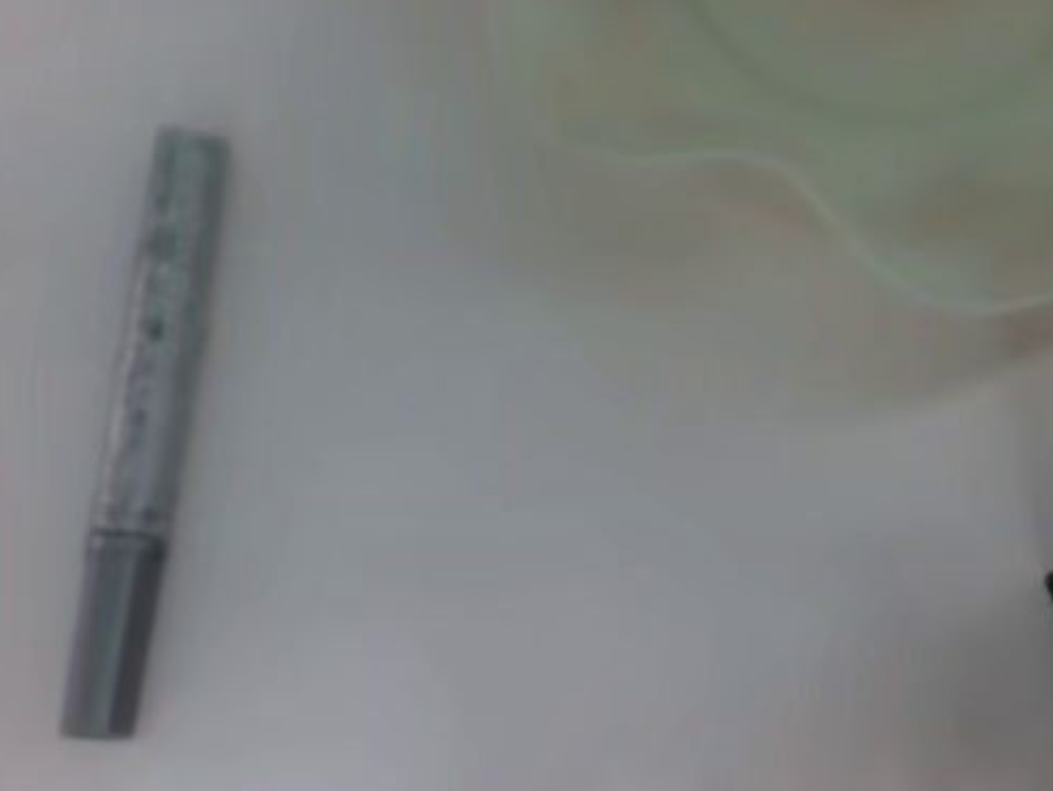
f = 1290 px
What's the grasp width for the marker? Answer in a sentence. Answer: Measured across, the marker comes to 1.3 centimetres.
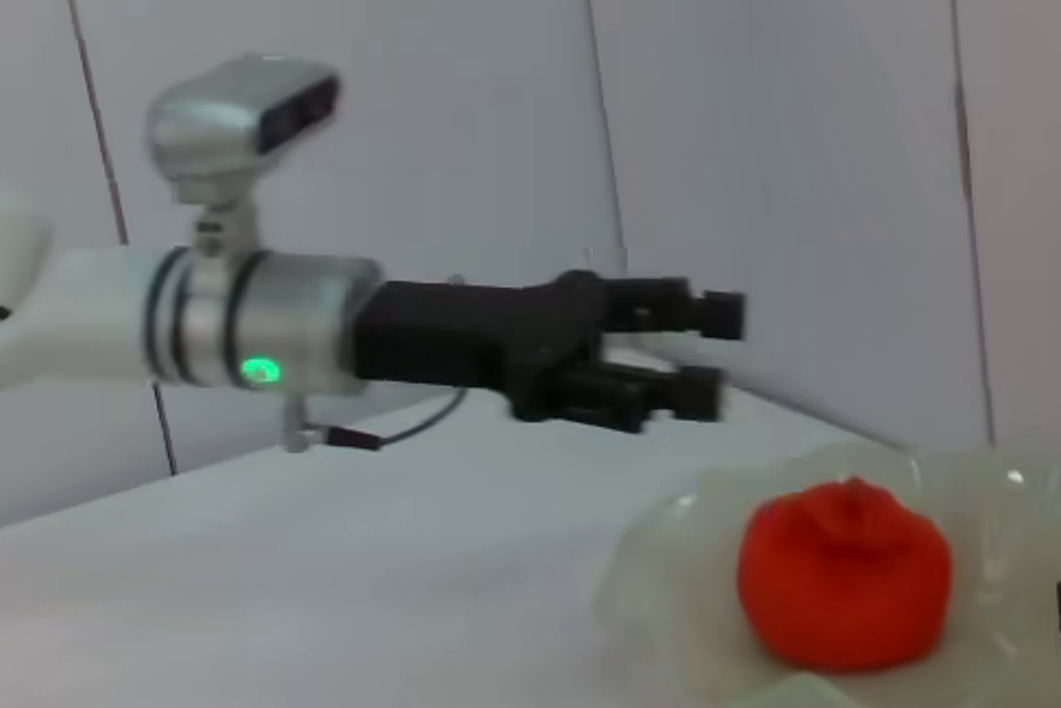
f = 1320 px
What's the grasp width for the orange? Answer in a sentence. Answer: Measured across, the orange comes to 8.3 centimetres.
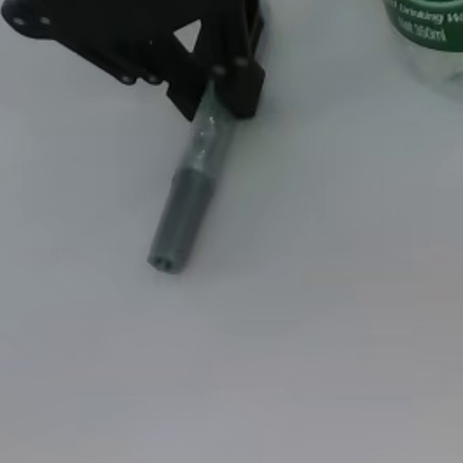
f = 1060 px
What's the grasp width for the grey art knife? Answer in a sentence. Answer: Measured across, the grey art knife comes to 1.3 centimetres.
